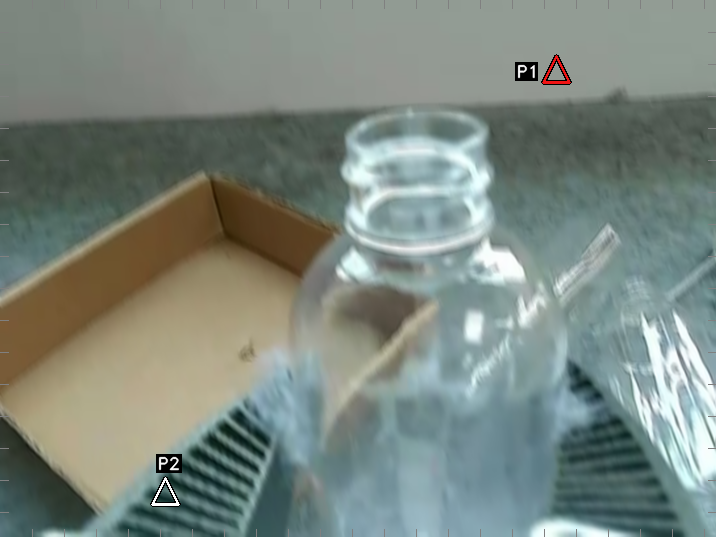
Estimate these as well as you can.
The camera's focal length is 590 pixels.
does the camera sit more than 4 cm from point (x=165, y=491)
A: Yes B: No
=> A
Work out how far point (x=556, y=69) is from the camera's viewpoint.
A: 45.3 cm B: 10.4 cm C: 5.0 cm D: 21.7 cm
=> A
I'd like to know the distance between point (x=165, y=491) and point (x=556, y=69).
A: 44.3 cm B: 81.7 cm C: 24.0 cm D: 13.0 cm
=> A
